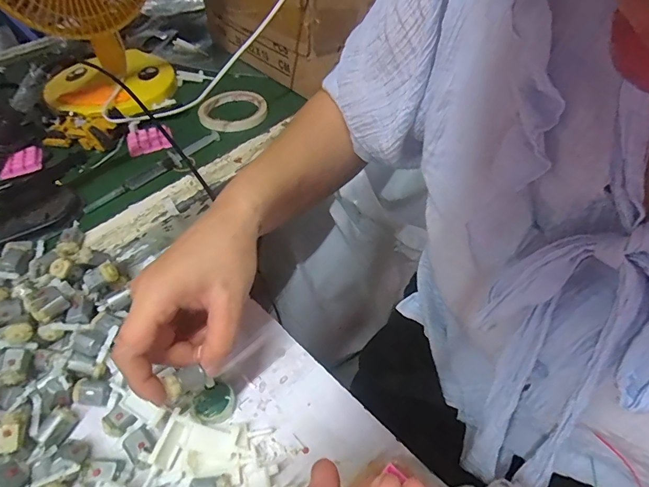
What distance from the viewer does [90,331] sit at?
35.8 cm

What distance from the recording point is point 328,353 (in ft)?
3.352

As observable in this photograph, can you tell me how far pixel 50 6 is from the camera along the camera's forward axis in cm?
49.8

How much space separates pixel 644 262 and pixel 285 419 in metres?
0.265

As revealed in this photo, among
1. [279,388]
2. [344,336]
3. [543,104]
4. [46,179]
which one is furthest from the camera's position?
[344,336]

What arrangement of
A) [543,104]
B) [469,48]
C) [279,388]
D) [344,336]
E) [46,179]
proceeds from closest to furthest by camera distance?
[543,104]
[469,48]
[279,388]
[46,179]
[344,336]

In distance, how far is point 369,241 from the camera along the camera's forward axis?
2.630ft

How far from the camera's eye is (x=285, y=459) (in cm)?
31.6

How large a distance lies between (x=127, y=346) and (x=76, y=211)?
0.301 m

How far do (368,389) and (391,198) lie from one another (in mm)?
618

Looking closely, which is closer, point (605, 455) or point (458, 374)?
point (605, 455)

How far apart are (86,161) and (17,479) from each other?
0.390 metres

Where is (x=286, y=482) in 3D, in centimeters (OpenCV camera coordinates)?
(-2.8, 17.5, 30.7)

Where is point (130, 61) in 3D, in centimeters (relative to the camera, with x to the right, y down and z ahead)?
(-31.3, -29.4, 67.2)

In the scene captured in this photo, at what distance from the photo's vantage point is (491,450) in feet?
0.995

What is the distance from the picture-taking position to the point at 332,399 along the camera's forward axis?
0.345 metres

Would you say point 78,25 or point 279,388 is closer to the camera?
point 279,388

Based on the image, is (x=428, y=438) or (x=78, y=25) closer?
(x=428, y=438)

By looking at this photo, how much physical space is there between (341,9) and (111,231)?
16.22 inches

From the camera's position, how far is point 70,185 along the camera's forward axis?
1.708 ft

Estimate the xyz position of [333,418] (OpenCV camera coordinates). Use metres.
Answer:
(0.008, 0.141, 0.335)

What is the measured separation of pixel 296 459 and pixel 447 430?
0.497ft

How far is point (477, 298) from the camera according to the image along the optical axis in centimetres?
27.4
